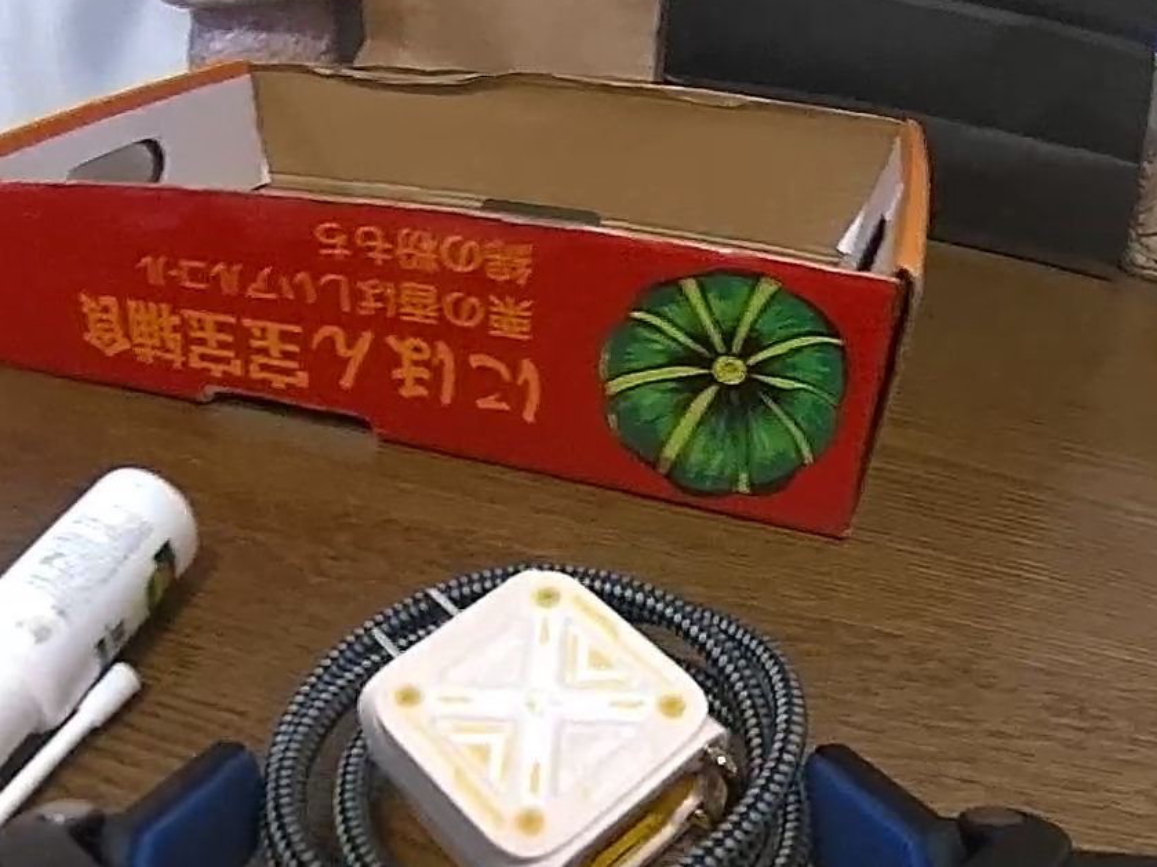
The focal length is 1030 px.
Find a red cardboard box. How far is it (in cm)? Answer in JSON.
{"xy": [393, 337], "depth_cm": 26.4}
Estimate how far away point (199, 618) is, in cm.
22.1
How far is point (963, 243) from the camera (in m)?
0.480
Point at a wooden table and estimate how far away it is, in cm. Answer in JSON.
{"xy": [1083, 626], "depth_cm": 22.6}
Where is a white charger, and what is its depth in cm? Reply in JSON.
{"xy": [545, 750], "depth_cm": 13.1}
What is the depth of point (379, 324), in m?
0.263
